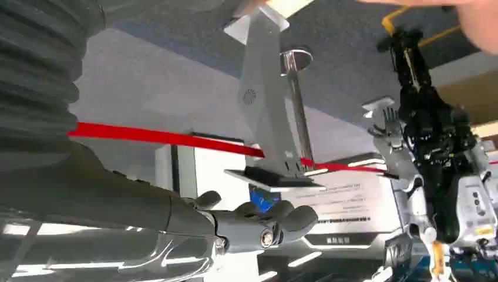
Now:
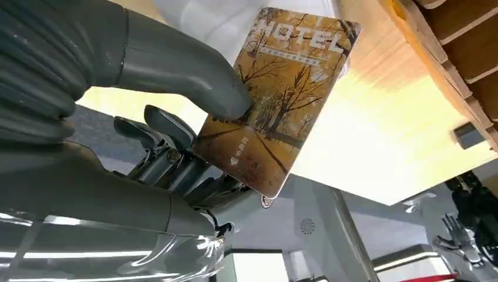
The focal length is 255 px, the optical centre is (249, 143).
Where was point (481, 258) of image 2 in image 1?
[402, 144]
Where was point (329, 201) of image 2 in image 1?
[276, 77]
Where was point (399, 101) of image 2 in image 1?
out of view
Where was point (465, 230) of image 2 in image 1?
[400, 121]
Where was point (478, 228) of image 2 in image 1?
[411, 120]
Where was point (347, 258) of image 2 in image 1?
[281, 128]
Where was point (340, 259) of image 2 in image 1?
[272, 127]
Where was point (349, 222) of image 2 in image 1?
[298, 107]
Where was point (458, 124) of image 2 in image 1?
out of view
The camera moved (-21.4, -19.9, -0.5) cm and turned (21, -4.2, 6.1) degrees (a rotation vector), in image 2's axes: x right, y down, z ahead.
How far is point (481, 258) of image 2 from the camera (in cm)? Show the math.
Same point in image 1: (402, 144)
Lens distortion: small
Corrected for the turn = (402, 144) rotated by (-21, 4.2, -6.1) degrees = (444, 224)
Shift in x = 444 − 481 = -37 px
Pixels from centre = 444 − 249 = 195 px
Depth = (focal length × move right − pixels from centre × move ahead) ÷ shift = (255 × (-21.4) − 195 × (-0.5)) ÷ (-37) = (-5457 − (-97.5)) ÷ (-37) = -5359.5 ÷ (-37) = 144.9 cm
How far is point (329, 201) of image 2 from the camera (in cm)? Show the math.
Same point in image 1: (276, 77)
Lens distortion: small
Corrected for the turn = (276, 77) rotated by (-21, 4.2, -6.1) degrees = (292, 168)
Shift in x = 292 − 329 = -37 px
Pixels from centre = 292 − 249 = 43 px
Depth = (focal length × move right − pixels from centre × move ahead) ÷ shift = (255 × (-21.4) − 43 × (-0.5)) ÷ (-37) = (-5457 − (-21.5)) ÷ (-37) = -5435.5 ÷ (-37) = 146.9 cm
